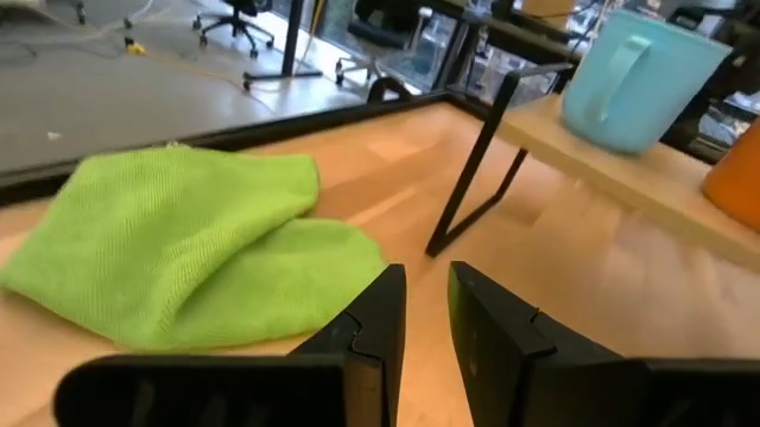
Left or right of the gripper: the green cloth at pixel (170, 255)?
Left.
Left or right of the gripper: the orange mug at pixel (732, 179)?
Right.
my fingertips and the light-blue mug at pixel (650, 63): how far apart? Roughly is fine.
271 mm.
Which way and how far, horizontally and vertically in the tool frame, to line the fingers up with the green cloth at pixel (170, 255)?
153 mm left, then 56 mm down.
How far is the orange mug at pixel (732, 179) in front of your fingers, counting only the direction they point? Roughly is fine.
175 mm.
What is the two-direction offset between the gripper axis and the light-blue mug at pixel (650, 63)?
177 mm right, then 66 mm up.
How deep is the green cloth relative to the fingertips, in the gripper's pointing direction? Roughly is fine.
134 mm.
